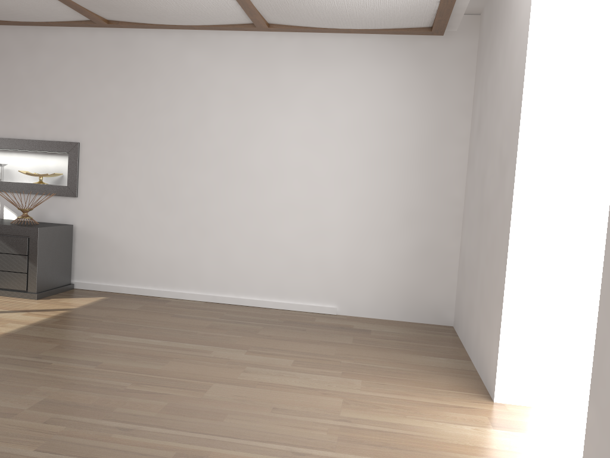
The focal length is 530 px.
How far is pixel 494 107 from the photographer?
3.45 m

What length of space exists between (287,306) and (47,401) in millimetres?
2466

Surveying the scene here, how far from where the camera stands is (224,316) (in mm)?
4310

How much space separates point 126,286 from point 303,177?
6.39 feet

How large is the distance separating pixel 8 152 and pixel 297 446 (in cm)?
461

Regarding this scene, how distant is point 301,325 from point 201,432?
1.98m

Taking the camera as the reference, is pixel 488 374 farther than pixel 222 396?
Yes

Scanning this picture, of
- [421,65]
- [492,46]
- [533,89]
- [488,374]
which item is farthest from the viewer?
[421,65]

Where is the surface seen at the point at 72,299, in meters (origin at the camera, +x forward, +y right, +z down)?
(4.53, -2.00, 0.61)

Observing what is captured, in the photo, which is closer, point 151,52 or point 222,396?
point 222,396

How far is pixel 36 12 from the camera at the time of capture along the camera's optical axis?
427 centimetres

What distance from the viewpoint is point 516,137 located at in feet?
9.16

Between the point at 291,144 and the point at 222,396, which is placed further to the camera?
the point at 291,144

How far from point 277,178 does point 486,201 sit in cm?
190

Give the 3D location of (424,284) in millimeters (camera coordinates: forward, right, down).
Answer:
(4522, 1022, 472)

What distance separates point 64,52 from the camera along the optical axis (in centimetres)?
489

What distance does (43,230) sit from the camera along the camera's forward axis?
14.7 ft

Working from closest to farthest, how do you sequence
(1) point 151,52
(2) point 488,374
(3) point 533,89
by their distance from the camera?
(3) point 533,89
(2) point 488,374
(1) point 151,52

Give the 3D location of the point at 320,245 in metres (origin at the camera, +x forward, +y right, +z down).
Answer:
(4.64, 0.13, 0.15)

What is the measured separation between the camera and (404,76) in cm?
445

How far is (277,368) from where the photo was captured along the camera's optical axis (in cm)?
312

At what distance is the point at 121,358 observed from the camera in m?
3.13

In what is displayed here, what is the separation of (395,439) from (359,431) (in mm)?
161
